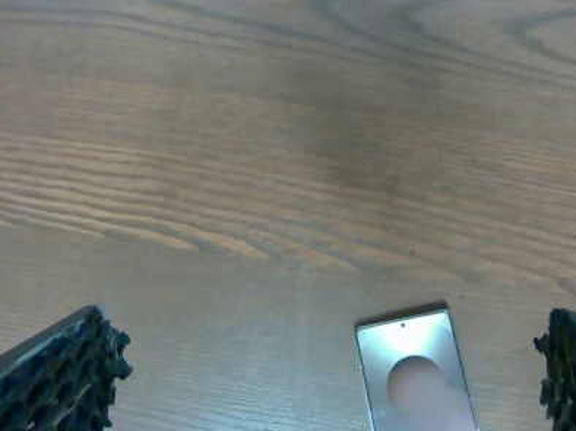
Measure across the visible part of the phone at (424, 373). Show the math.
Physical size ~ 7.5 cm
Edges: (365, 386), (461, 365)
Apparent size = sqrt((461 - 365)**2 + (386 - 365)**2) = 98 px
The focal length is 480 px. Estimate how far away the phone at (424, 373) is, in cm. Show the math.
Distance = focal length * physical size / apparent size = 480 * 7.5 / 98 = 36.7 cm
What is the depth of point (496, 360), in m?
0.37
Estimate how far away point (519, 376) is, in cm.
37.0
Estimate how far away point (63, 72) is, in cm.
44.0
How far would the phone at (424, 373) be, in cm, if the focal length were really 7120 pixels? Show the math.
Distance = focal length * physical size / apparent size = 7120 * 7.5 / 98 = 544.9 cm
